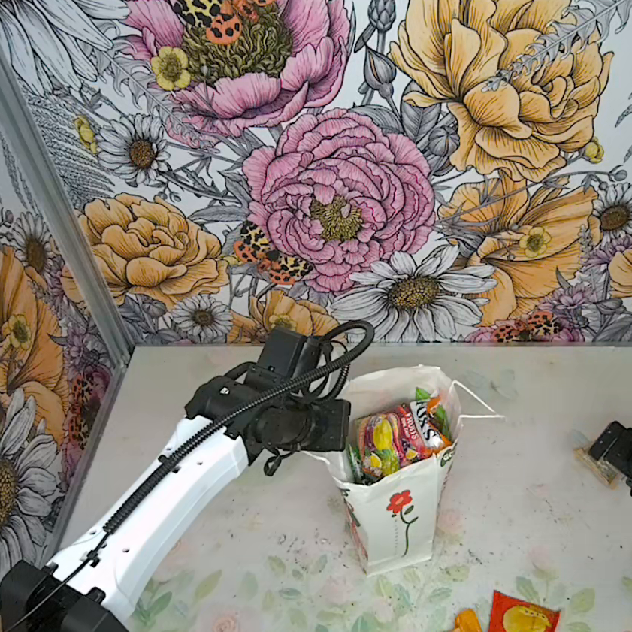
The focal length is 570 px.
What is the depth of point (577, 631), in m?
0.86
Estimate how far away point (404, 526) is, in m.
0.81
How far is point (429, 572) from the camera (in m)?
0.92
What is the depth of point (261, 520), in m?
0.97
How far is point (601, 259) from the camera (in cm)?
111.3
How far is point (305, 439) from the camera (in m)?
0.68
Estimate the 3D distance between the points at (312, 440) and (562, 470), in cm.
56.5
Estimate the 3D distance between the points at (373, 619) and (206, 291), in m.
0.71
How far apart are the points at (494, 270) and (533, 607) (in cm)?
62.6
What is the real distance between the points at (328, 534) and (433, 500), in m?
0.25
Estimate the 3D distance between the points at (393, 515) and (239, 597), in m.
0.30
